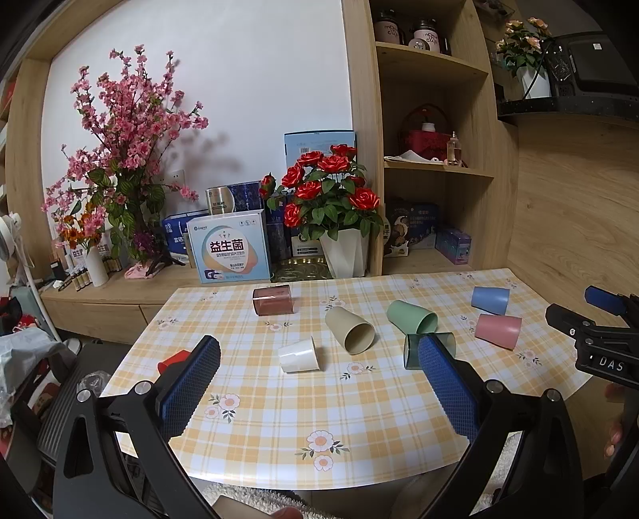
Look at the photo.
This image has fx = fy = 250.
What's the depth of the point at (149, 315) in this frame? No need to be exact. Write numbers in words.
seventy-eight centimetres

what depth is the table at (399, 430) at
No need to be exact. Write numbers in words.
thirty centimetres

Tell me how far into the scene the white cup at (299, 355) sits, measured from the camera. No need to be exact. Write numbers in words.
forty-one centimetres

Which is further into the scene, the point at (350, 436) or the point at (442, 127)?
the point at (442, 127)

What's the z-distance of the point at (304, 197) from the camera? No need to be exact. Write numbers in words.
sixty centimetres

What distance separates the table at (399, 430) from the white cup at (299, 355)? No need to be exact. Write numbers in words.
twenty-two centimetres

